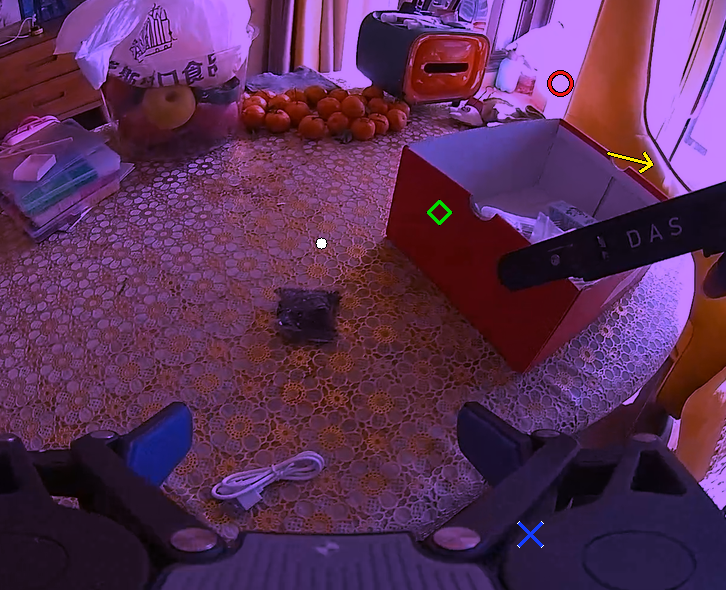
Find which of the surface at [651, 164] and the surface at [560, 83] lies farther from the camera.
surface at [560, 83]
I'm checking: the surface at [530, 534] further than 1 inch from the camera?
Yes
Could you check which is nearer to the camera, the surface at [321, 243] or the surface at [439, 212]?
surface at [439, 212]
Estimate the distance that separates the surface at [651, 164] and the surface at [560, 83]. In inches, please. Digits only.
74.3
